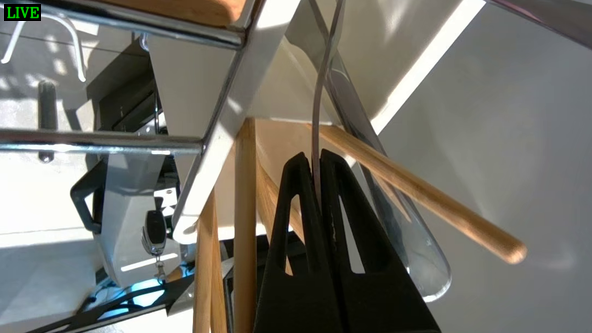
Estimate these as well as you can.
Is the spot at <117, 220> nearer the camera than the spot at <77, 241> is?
yes
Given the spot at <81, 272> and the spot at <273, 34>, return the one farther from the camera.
the spot at <81, 272>
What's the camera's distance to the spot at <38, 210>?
91.8 centimeters
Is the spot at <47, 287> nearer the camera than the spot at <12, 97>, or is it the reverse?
the spot at <12, 97>
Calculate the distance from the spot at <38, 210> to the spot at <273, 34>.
107.3 centimeters
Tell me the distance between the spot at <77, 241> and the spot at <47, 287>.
26.4 centimeters
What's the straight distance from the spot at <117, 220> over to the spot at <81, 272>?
67.7 centimeters
